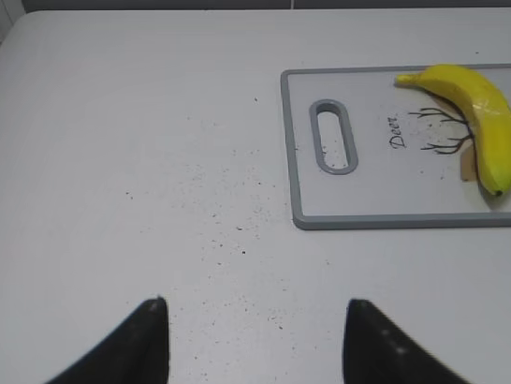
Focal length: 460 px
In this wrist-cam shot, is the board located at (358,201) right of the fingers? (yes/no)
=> Yes.
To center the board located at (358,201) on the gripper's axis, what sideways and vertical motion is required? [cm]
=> Right by 9.7 cm and down by 6.6 cm.
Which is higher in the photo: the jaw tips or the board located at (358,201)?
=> The board located at (358,201).
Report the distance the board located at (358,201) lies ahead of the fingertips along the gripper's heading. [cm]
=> Approximately 29.2 cm.
